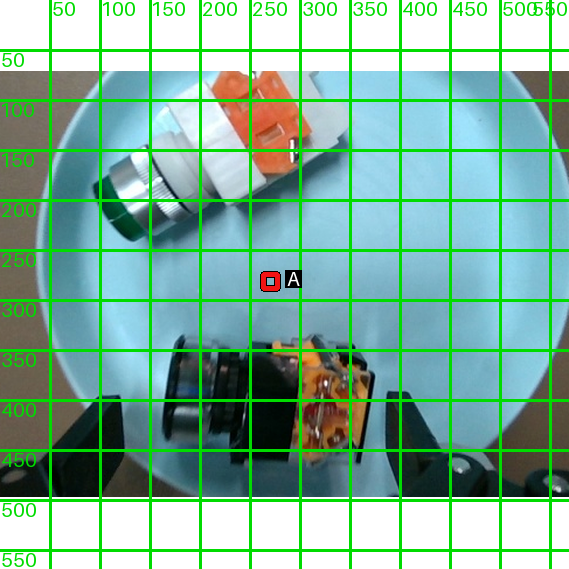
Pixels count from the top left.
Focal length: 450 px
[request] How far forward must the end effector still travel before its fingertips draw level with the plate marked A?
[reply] 0.8 cm
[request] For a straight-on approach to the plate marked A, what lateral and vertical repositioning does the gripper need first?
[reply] Right: 0.5 cm / up: 4.4 cm
